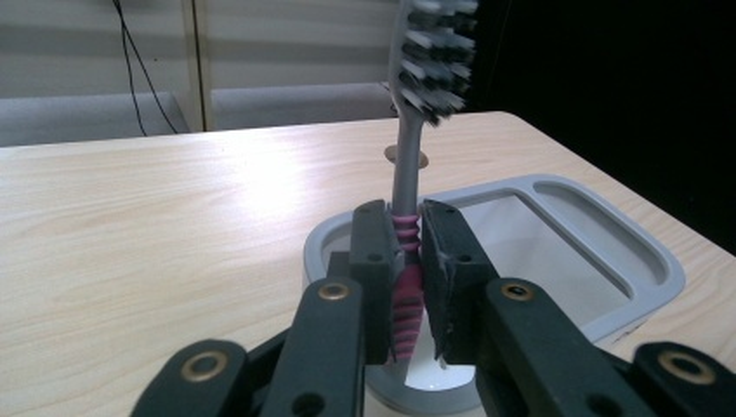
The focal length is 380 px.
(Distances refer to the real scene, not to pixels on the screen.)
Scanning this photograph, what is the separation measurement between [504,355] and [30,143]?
5.517 feet

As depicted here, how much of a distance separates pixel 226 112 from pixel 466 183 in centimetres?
148.2

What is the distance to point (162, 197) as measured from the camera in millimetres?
291

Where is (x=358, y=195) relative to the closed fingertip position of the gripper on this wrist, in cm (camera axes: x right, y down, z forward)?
(-1.9, -1.9, 22.8)

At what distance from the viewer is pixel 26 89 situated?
3.577 ft

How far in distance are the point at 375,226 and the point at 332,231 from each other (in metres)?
0.031

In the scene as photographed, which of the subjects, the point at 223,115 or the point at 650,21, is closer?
the point at 650,21

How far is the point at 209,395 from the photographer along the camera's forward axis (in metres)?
0.050

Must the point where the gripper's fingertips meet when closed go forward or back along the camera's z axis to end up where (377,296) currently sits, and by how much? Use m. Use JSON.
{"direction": "back", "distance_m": 0.035}

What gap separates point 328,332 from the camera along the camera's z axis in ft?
0.199

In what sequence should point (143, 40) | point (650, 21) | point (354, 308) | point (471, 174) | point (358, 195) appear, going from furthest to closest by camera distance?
point (143, 40)
point (650, 21)
point (471, 174)
point (358, 195)
point (354, 308)

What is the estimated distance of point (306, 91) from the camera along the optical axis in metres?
1.842

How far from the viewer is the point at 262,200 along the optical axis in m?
0.311

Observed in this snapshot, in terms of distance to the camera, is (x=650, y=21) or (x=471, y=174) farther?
(x=650, y=21)

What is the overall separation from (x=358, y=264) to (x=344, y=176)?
286 mm

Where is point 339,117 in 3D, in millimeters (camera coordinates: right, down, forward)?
(-145, -456, 1884)

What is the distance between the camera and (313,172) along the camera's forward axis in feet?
1.165

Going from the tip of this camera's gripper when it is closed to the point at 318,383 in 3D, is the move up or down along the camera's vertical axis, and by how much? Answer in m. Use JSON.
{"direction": "down", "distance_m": 0.016}

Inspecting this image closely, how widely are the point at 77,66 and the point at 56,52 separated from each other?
0.181 feet

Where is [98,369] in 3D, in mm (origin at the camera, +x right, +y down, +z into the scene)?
(-136, 81, 188)

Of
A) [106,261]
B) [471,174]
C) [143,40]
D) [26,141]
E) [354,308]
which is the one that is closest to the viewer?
[354,308]

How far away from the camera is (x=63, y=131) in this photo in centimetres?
131.4

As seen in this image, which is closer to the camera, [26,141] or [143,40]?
[143,40]

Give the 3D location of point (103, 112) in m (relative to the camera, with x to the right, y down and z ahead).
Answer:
(-0.971, -0.354, 1.369)

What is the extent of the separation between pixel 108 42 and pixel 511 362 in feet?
4.666

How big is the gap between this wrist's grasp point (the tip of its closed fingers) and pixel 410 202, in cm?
1.4

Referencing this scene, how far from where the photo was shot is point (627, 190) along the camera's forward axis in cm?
44.8
